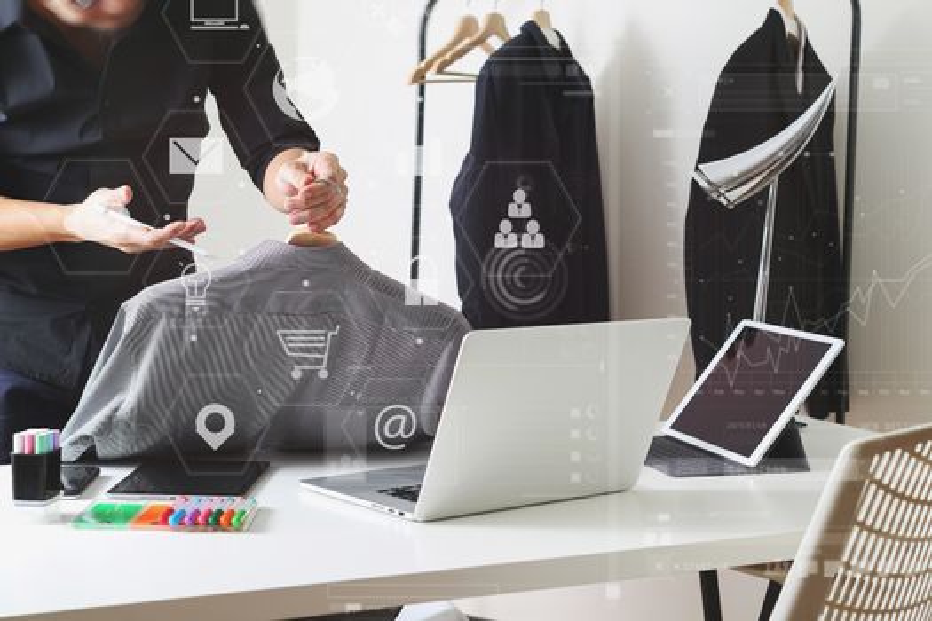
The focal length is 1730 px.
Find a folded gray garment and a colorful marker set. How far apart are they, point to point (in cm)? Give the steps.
Folded gray garment: pixel (268, 362), depth ≈ 230.6 cm
Colorful marker set: pixel (173, 515), depth ≈ 196.4 cm
Offset in the image plane ≈ 17.7 cm
Depth offset = 230.6 - 196.4 = 34.2 cm
Straight-line distance = √(offset in the image plane² + depth offset²) = √(17.7² + 34.2²) = 38.5 cm
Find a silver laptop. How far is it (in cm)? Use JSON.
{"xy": [533, 423], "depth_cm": 205.8}
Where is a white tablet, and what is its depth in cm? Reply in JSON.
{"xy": [751, 391], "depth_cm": 235.2}
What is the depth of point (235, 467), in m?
2.24
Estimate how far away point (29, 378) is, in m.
2.83
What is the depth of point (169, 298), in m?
2.31
